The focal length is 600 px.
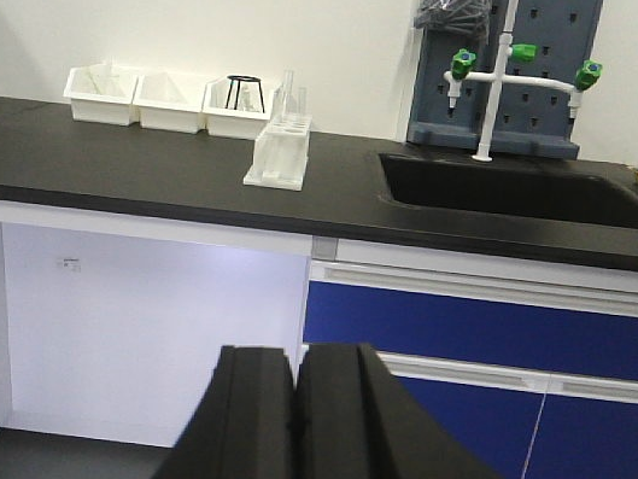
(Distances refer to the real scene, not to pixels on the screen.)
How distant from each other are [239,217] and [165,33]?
33.37 inches

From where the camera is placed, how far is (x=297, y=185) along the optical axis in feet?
3.26

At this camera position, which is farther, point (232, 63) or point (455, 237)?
point (232, 63)

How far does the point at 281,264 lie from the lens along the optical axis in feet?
4.16

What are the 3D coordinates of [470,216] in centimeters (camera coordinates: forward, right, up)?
(95.9, 23.9, 3.6)

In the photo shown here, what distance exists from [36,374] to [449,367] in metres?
0.95

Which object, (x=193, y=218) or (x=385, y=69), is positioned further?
(x=385, y=69)

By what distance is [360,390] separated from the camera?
0.10m

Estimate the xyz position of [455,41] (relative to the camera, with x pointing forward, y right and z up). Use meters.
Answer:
(1.451, 0.326, 0.475)

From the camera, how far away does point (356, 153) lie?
4.368 ft

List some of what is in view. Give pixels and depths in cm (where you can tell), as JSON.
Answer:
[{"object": "test tube", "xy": [286, 97]}, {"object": "rack", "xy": [279, 155], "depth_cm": 99.6}]

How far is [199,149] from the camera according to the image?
47.32 inches

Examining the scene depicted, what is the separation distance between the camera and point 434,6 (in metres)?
1.37

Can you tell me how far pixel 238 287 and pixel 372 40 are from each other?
0.70 m

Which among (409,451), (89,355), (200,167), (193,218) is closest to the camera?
(409,451)

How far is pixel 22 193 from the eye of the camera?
0.85m

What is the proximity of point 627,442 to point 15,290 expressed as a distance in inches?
47.73

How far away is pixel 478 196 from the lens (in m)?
1.38
